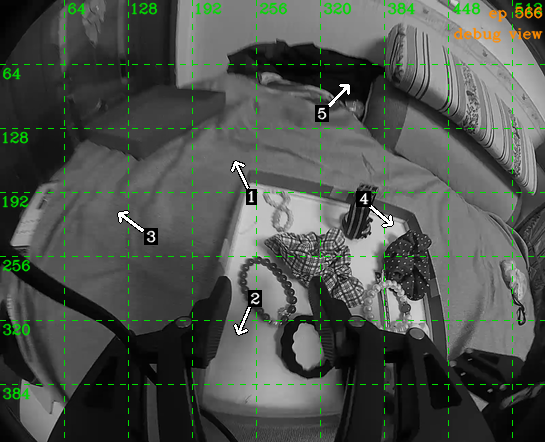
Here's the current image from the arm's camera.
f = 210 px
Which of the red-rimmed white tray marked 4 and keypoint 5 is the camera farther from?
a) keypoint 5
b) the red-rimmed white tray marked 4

a)

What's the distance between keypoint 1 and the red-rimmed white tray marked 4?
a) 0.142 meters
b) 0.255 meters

b)

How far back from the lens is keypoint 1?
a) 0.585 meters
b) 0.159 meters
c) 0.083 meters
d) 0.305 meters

d)

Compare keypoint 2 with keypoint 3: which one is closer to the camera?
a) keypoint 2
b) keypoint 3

a)

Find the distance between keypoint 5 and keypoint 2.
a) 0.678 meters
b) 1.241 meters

a)

